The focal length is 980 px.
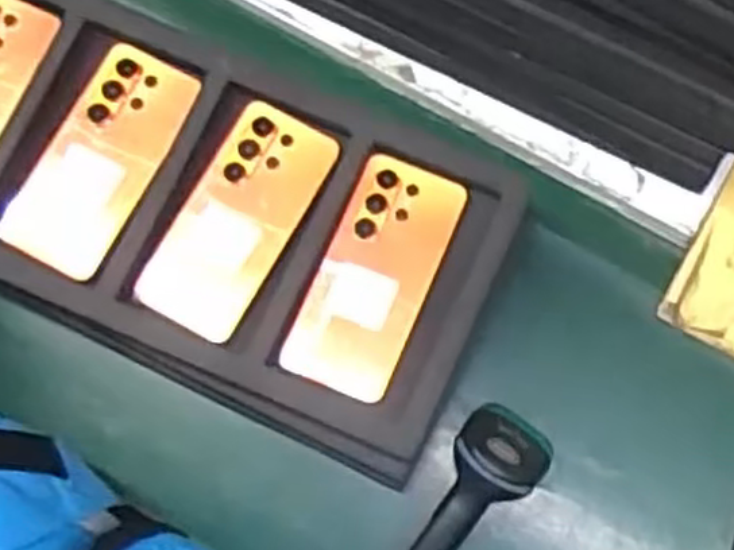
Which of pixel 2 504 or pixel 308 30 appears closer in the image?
pixel 2 504

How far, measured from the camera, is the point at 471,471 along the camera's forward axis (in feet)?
2.204

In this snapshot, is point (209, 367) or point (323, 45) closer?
point (209, 367)

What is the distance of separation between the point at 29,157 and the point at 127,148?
0.073 meters

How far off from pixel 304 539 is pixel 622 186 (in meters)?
0.370

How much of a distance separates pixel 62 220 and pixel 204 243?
4.12 inches

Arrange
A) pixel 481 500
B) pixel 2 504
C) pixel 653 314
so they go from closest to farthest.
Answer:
pixel 2 504 → pixel 481 500 → pixel 653 314

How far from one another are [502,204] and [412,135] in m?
0.084

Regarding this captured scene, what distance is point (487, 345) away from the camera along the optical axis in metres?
0.765

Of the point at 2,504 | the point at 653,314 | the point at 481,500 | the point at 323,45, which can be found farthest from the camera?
the point at 323,45

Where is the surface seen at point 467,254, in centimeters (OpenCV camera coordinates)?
(7.2, -1.5, 69.8)

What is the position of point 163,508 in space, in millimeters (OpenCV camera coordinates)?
(-154, 179, 753)

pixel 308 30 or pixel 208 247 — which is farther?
pixel 308 30

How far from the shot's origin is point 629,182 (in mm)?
773

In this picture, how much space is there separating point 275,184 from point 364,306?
114 millimetres

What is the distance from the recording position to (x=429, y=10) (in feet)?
2.338

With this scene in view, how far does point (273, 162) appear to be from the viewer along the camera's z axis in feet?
2.388

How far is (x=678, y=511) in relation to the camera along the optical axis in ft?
2.348

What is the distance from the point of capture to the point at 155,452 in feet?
2.511

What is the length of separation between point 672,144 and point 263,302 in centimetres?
31.5

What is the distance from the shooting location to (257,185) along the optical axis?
0.729 metres

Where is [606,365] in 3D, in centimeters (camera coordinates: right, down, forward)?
(18.7, 7.1, 74.9)

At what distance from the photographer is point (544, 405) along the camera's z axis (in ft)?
2.452
